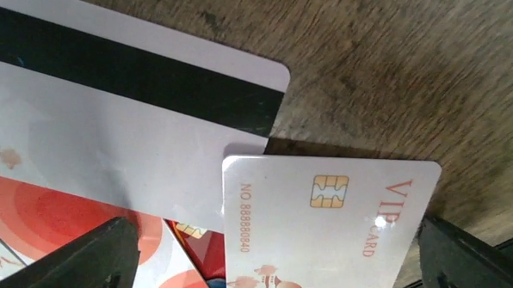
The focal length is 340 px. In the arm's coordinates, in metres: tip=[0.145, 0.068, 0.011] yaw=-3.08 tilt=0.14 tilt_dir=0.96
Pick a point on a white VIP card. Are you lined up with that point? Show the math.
White VIP card: pixel (320, 229)
Going straight down, the gripper lands at: (279, 236)
Error right in the image ~ 0.012 m
Error up in the image ~ 0.003 m
Image right, in the arm's axes = (cos(yaw), sin(yaw)) = (cos(-3.08), sin(-3.08)) = (-0.998, -0.062)
Image up, in the arm's axes = (-sin(yaw), cos(yaw)) = (0.062, -0.998)
Move = error right * image right + error up * image up = 0.012 * (-0.998, -0.062) + 0.003 * (0.062, -0.998) = (-0.012, -0.004) m
Goal = tip + move = (0.145, 0.068) + (-0.012, -0.004) = (0.133, 0.064) m
Distance to move = sqrt((-0.012)**2 + (-0.004)**2) = 0.013 m
Lined up (within 0.02 m)? 0.013 < 0.02, so yes
